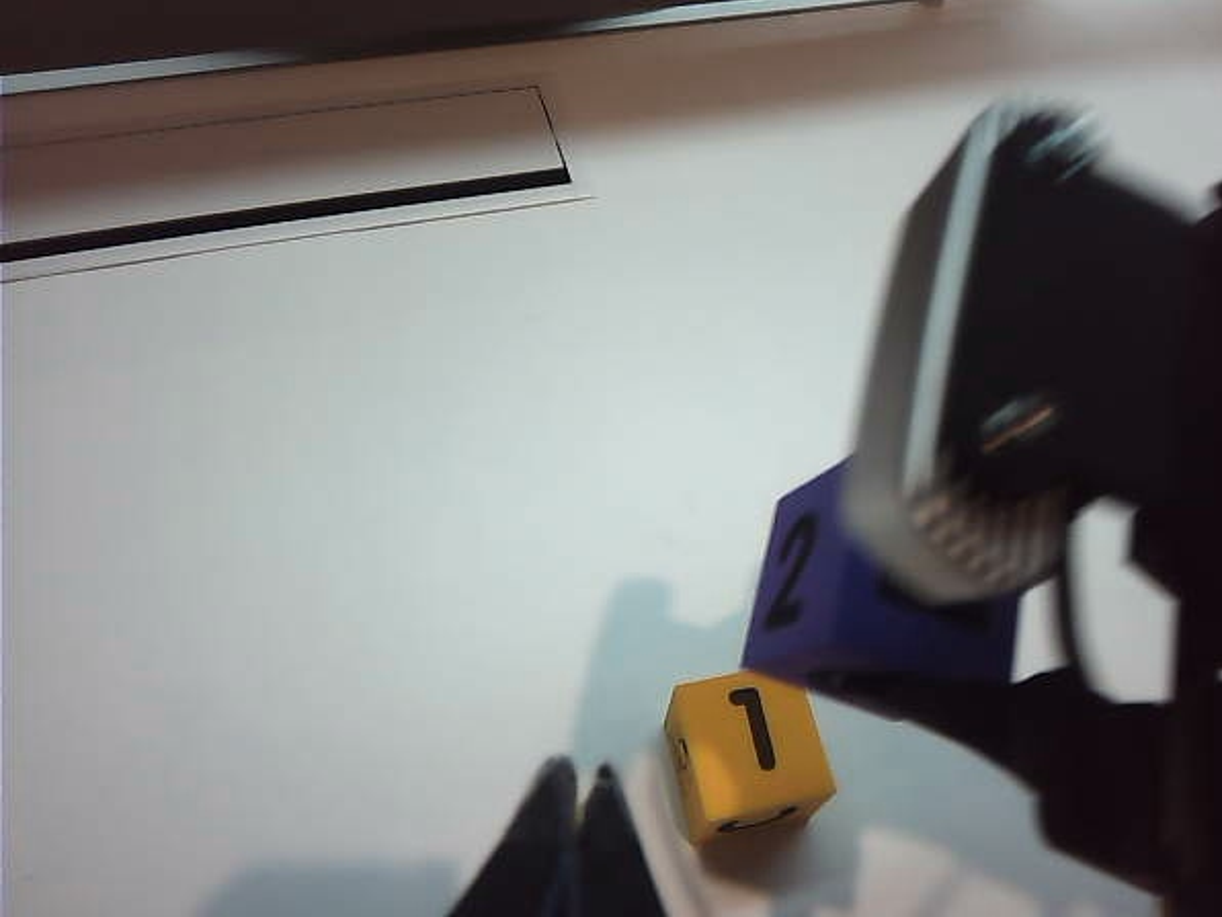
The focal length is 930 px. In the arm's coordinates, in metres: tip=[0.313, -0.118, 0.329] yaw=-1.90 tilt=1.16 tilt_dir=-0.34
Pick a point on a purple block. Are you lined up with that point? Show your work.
Purple block: pixel (851, 602)
Going straight down, the gripper lands: below the image
Offset right in the image ≈ 0.061 m
Offset up in the image ≈ 0.082 m
Image right, in the arm's axes = (cos(yaw), sin(yaw)) = (cos(-1.90), sin(-1.90)) = (-0.323, -0.946)
Image up, in the arm's axes = (-sin(yaw), cos(yaw)) = (0.946, -0.323)
Move = offset right × image right + offset up × image up = 0.061 × (-0.323, -0.946) + 0.082 × (0.946, -0.323) = (0.058, -0.084) m
Target = tip + move = (0.313, -0.118) + (0.058, -0.084) = (0.371, -0.202) m
Distance to move = √(0.058² + (-0.084)²) = 0.102 m
Lined up (within 0.02 m)? 0.102 ≥ 0.02, so no
